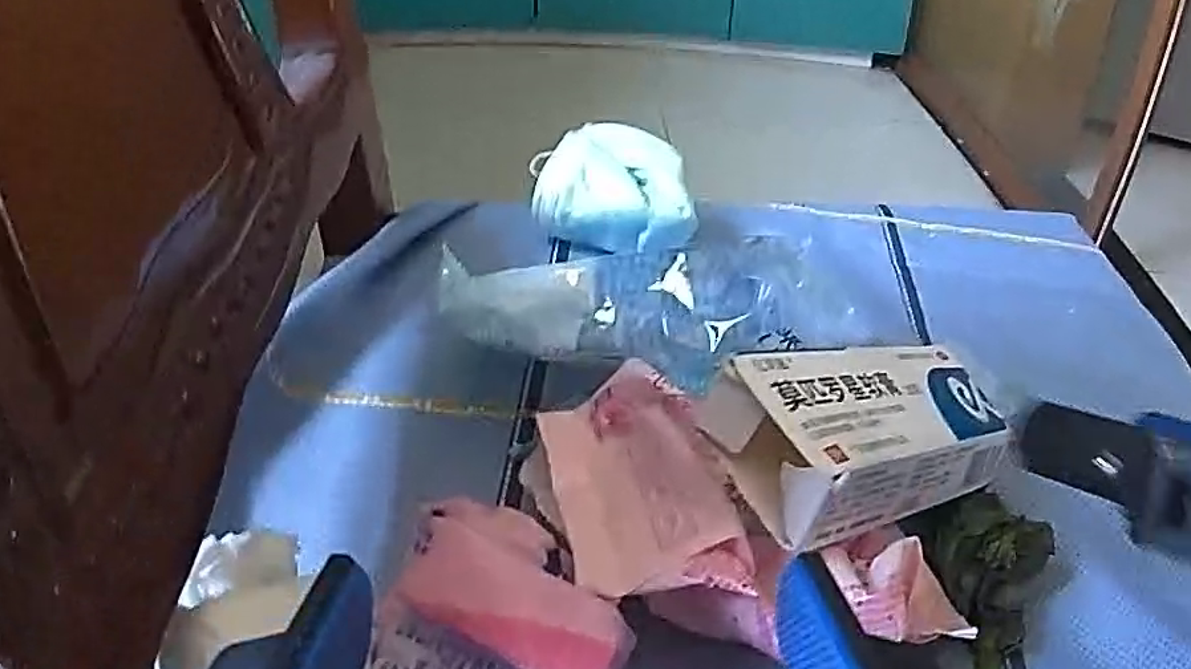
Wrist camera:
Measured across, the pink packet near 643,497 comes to 4.3 centimetres.
